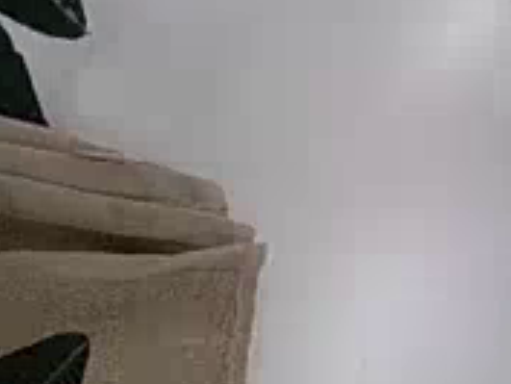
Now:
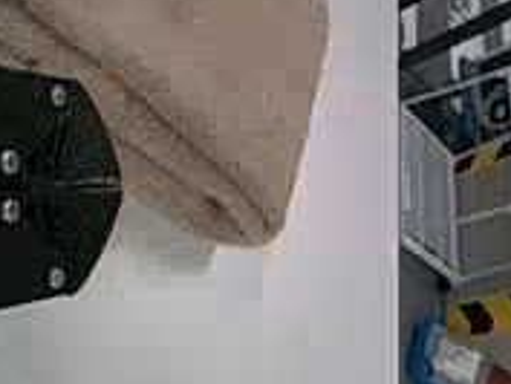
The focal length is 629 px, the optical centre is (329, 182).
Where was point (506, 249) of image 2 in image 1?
out of view
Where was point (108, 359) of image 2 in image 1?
out of view
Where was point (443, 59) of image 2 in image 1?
out of view
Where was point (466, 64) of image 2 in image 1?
out of view
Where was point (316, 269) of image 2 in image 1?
out of view
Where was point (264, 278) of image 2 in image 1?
out of view
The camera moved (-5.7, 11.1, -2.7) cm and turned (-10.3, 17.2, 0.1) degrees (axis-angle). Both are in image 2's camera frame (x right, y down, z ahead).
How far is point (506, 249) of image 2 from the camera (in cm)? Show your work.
In image 1: out of view, so can't triangulate
Depth by eye ≈ 214.3 cm
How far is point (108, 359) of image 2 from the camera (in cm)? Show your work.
In image 1: out of view, so can't triangulate
Depth by eye ≈ 25.1 cm
